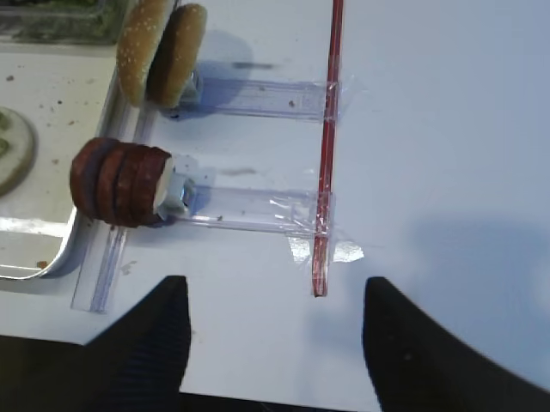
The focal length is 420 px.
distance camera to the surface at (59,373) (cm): 7.3
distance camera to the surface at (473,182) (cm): 35.2
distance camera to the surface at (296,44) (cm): 41.0
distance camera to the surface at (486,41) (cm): 40.0
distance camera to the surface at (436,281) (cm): 32.5
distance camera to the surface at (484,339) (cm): 30.9
